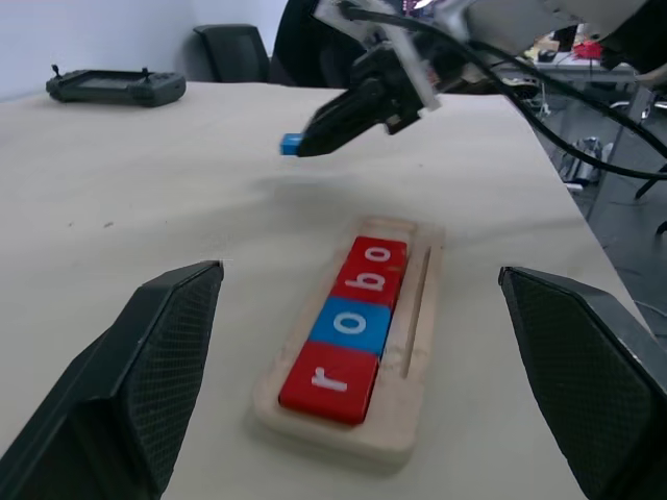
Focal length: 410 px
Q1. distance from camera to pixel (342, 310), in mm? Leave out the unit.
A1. 182

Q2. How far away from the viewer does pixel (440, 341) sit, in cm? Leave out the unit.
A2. 18.8

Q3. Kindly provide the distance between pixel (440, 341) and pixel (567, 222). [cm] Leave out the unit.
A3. 16.9

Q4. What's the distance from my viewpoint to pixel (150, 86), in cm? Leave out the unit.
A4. 56.9

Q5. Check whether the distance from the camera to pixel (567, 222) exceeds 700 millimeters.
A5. no

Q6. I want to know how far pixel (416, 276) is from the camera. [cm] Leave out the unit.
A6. 21.6

